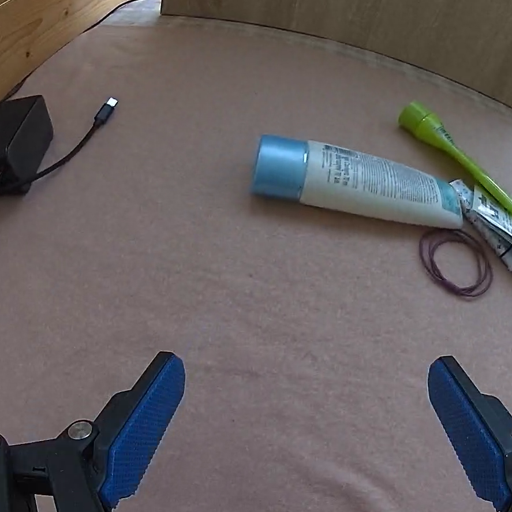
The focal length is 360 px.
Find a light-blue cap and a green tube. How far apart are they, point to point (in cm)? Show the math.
Light-blue cap: pixel (280, 167), depth: about 19.6 cm
Green tube: pixel (464, 159), depth: about 25.3 cm
Offset in the image plane: about 14.2 cm
Depth offset = 25.3 - 19.6 = 5.7 cm
Distance = sqrt(offset in the image plane^2 + depth offset^2) = sqrt(14.2^2 + 5.7^2) = 15.3 cm
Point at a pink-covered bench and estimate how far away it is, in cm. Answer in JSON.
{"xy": [247, 303], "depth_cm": 17.6}
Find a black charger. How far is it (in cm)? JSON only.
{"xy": [11, 145], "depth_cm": 14.9}
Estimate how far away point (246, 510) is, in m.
0.123
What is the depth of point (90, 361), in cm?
14.1
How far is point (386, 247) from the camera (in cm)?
21.4
